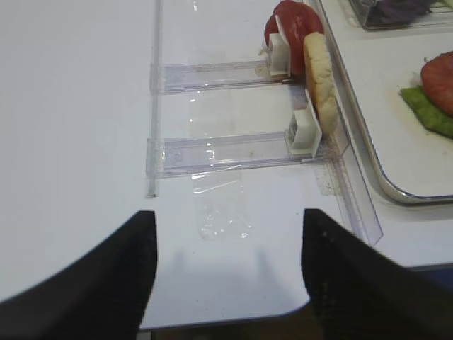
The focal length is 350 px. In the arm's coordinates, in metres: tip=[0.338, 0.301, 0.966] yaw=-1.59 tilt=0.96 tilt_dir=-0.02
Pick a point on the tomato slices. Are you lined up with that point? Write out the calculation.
Tomato slices: pixel (290, 24)
Spot straight below the gripper: (225, 313)
Offset right in the image ~ 0.062 m
Offset up in the image ~ 0.242 m
Image right, in the arm's axes = (cos(yaw), sin(yaw)) = (cos(-1.59), sin(-1.59)) = (-0.019, -1.000)
Image up, in the arm's axes = (-sin(yaw), cos(yaw)) = (1.000, -0.019)
Move = offset right * image right + offset up * image up = 0.062 * (-0.019, -1.000) + 0.242 * (1.000, -0.019) = (0.241, -0.067) m
Target = tip + move = (0.338, 0.301) + (0.241, -0.067) = (0.579, 0.234) m
Length of the move = sqrt(0.241**2 + (-0.067)**2) = 0.250 m
Lined up (within 0.02 m)? 0.250 >= 0.02, so no
